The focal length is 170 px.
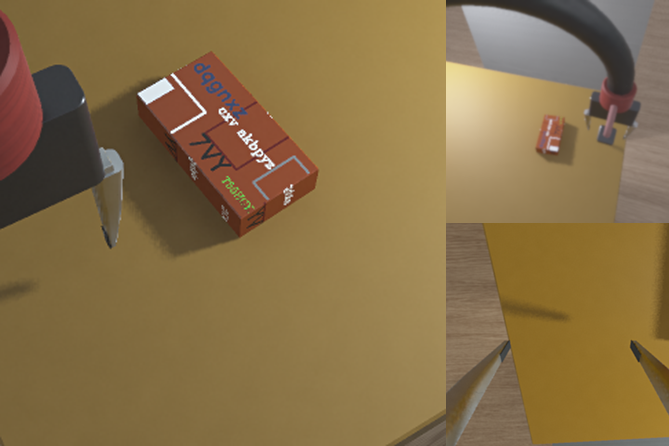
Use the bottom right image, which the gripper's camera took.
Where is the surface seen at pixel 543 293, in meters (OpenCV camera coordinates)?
(-0.011, -0.033, 0.133)

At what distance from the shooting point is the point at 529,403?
0.668 ft

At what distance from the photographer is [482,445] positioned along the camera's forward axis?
175.4 cm

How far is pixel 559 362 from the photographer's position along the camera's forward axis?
0.559 feet

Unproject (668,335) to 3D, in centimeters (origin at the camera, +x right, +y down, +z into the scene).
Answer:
(10.1, 0.0, 14.9)

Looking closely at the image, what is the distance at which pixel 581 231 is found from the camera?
108mm

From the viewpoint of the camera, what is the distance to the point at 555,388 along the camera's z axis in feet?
0.623

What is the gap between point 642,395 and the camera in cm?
19.2

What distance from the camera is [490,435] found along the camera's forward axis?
5.475 feet

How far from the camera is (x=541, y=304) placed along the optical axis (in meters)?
0.138

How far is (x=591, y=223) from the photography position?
10.4 cm

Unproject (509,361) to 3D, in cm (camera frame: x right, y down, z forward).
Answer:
(-31.4, 16.5, 121.2)
